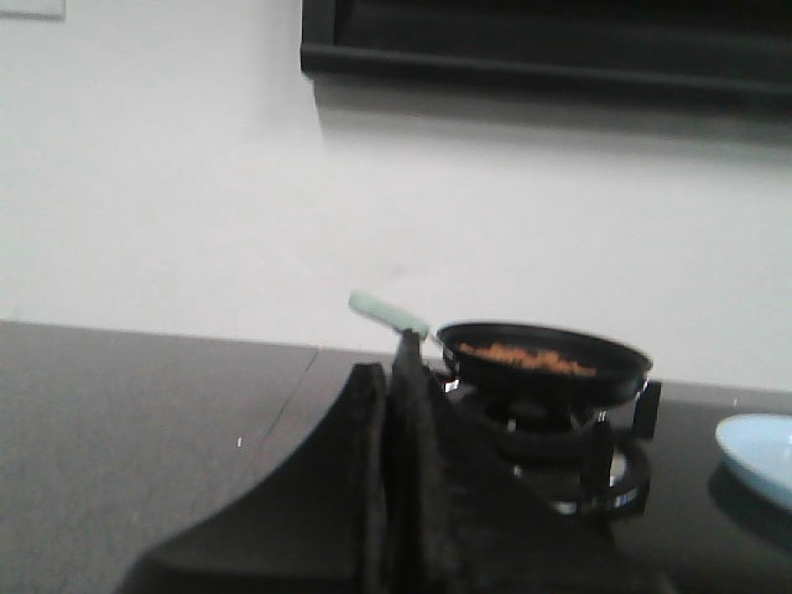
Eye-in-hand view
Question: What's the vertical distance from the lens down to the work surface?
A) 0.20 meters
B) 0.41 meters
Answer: A

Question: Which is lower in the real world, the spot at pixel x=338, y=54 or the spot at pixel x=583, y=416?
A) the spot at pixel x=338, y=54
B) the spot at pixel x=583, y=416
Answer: B

